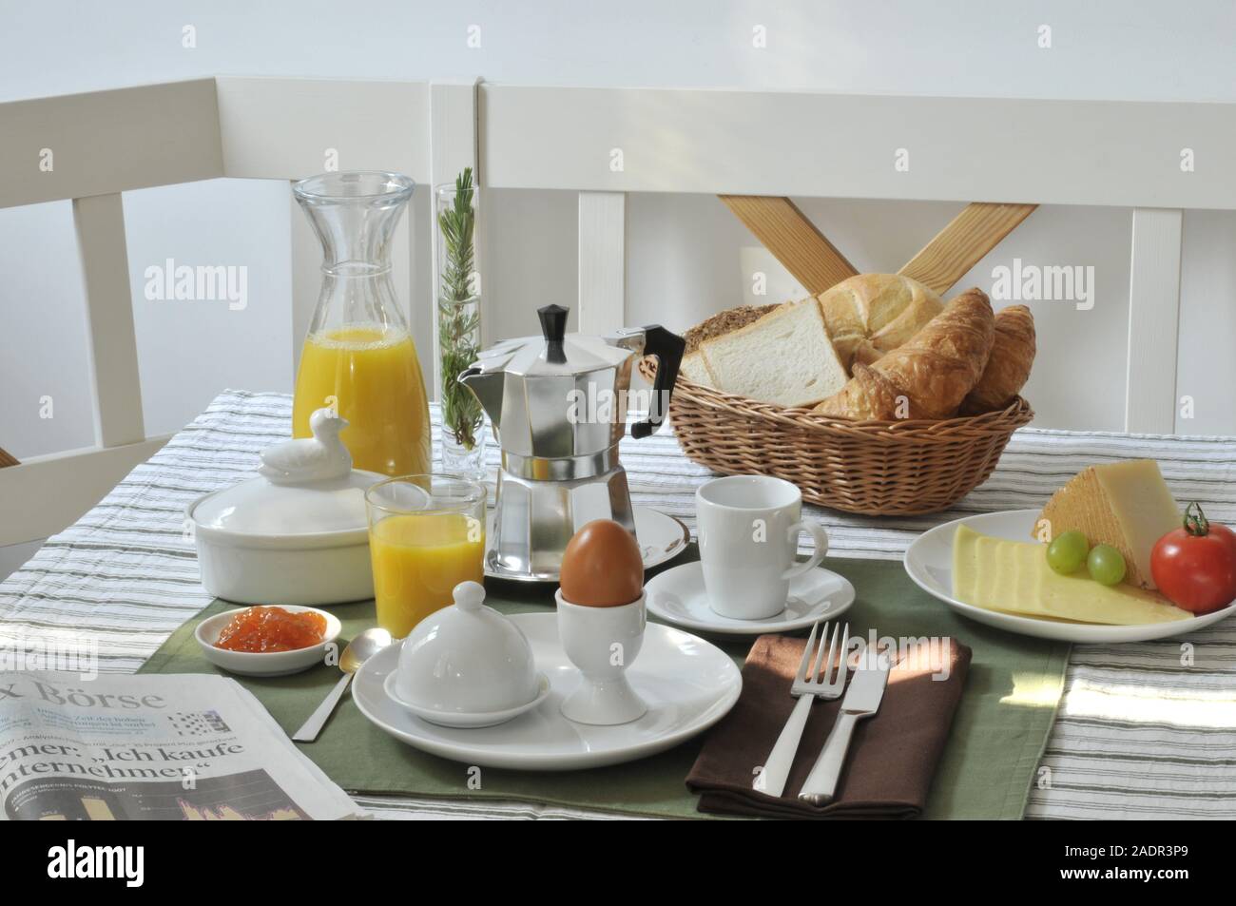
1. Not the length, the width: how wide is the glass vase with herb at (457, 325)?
0.03 m
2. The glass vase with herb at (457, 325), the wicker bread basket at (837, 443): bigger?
the wicker bread basket
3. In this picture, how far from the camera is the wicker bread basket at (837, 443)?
1.43 m
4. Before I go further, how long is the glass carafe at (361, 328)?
0.21 m
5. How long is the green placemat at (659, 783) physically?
0.51 m
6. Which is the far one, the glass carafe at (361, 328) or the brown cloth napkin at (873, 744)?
the glass carafe
